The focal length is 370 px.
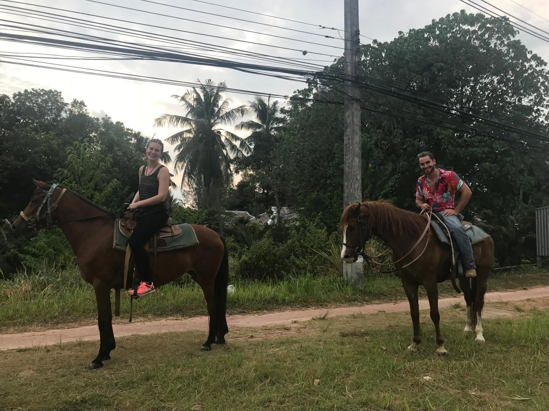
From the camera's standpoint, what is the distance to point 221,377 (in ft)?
12.0

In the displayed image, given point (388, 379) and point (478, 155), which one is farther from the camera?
point (478, 155)

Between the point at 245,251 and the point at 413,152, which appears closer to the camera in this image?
the point at 245,251

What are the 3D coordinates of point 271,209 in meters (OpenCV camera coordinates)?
(-0.14, 0.16, 15.71)

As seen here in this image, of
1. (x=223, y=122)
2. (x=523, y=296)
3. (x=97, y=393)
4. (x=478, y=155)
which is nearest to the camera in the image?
(x=97, y=393)

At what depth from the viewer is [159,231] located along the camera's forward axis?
4.69 m

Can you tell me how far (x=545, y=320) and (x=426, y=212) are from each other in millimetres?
2978

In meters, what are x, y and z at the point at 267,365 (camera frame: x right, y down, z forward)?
(-0.07, 1.69, 3.95)

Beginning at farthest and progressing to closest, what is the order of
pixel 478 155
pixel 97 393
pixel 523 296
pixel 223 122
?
pixel 223 122 → pixel 478 155 → pixel 523 296 → pixel 97 393

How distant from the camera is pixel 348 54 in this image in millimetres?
9430

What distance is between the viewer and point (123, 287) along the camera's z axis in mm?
4523

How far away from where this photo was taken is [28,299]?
7344 millimetres

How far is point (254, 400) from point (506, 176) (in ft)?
44.3

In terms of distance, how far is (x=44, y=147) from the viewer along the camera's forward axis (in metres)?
18.2

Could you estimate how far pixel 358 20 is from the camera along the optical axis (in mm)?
9453

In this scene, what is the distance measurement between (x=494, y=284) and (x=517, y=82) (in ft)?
25.9

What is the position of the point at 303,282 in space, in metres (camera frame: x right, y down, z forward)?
(0.68, 1.85, 8.91)

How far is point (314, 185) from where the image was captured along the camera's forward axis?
15328 mm

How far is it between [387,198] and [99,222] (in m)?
10.7

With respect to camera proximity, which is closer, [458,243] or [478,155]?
[458,243]

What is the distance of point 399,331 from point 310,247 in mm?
5179

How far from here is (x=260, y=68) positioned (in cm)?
852

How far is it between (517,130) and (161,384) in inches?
560
